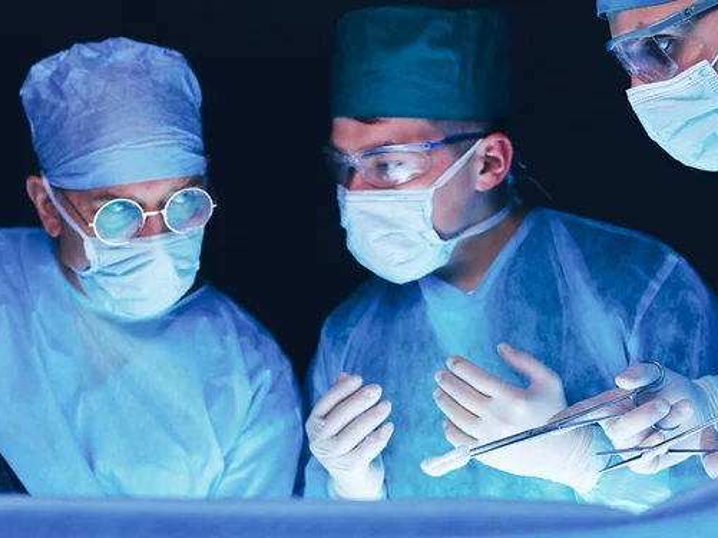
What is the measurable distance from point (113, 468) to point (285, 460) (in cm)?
38

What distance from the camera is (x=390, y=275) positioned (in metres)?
2.27

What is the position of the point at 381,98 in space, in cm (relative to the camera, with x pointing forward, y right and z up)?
(227, 5, 39)

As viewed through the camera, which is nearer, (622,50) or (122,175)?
(622,50)

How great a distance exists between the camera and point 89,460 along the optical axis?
2247 millimetres

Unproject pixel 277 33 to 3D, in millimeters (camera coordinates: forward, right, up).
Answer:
(2714, -220, 636)

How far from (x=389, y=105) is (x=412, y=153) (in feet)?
0.46

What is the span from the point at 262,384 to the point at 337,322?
0.24 meters

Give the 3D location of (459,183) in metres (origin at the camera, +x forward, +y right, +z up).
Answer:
(2.25, 0.23, 0.19)

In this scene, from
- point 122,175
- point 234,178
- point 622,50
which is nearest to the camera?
point 622,50

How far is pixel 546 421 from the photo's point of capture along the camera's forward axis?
196 centimetres

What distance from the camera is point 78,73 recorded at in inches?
90.2

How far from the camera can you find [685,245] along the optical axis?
2.55m

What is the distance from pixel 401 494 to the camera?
7.27 ft

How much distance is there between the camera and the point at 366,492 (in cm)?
216

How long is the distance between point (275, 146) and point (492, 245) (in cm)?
72

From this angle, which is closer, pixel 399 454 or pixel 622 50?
pixel 622 50

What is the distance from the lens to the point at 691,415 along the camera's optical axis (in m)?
1.76

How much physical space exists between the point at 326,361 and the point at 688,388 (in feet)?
2.87

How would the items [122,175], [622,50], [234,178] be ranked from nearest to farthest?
[622,50]
[122,175]
[234,178]

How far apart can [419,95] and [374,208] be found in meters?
0.29

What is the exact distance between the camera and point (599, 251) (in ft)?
7.30

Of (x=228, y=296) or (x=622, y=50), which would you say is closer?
(x=622, y=50)
